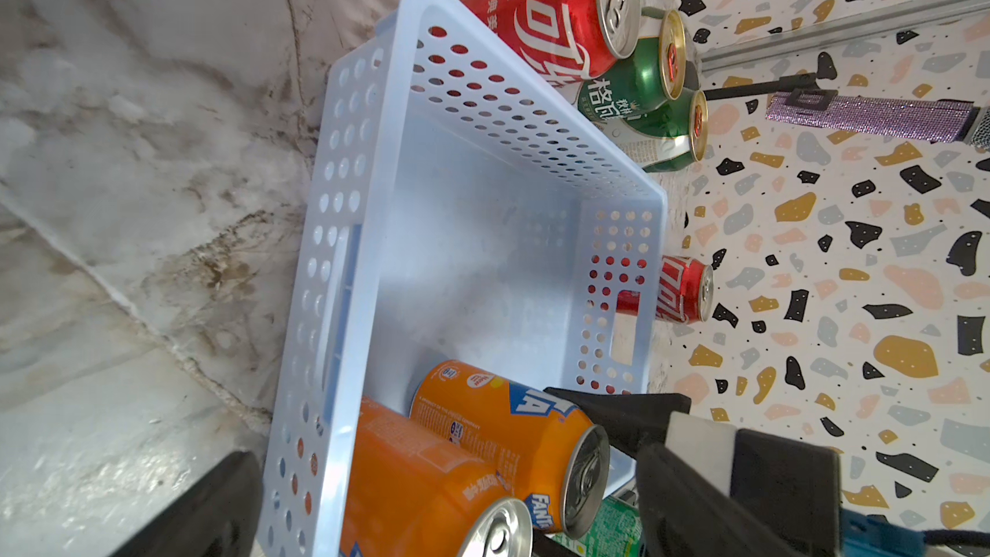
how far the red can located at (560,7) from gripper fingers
Approx. 192 mm

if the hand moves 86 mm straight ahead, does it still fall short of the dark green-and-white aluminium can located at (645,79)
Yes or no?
Yes

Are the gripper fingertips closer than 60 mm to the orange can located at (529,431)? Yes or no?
No

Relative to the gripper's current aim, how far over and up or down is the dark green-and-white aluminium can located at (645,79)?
128 mm right and 65 mm up

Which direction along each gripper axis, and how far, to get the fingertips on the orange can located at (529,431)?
43 mm right, 83 mm down and 77 mm forward

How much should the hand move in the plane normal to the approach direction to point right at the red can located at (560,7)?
55 mm right and 100 mm up

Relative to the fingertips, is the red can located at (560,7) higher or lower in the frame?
Higher

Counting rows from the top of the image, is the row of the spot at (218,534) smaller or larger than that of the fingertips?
Larger

